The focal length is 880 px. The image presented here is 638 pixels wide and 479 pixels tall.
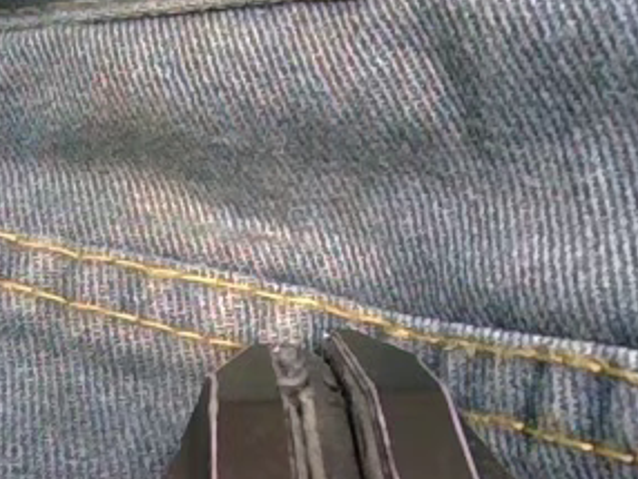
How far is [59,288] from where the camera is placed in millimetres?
101

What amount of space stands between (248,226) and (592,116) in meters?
0.040

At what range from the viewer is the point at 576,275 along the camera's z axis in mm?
90

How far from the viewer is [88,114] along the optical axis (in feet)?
0.357

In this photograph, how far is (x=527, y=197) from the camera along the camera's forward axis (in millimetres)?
94

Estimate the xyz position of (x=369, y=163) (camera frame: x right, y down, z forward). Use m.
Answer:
(0.006, -0.009, 0.102)

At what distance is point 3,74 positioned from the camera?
111 millimetres

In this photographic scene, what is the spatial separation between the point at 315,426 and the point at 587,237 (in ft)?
0.117

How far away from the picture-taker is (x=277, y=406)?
0.240ft

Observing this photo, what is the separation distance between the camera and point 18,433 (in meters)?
0.096

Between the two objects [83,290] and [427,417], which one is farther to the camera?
[83,290]

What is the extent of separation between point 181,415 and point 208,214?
2.5 centimetres

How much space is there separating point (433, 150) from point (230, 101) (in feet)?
0.081

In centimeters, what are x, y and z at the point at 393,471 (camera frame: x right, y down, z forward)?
(0.6, 1.8, 6.6)

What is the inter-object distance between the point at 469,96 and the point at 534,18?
0.010 m

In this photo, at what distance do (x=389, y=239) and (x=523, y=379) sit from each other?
0.90 inches

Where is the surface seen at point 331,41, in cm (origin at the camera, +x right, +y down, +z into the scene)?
(0.1, -2.3, 10.3)

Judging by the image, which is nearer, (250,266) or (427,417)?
(427,417)

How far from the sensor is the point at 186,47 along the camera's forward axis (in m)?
0.107

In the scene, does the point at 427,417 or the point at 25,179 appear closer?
the point at 427,417

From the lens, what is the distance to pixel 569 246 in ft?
0.298
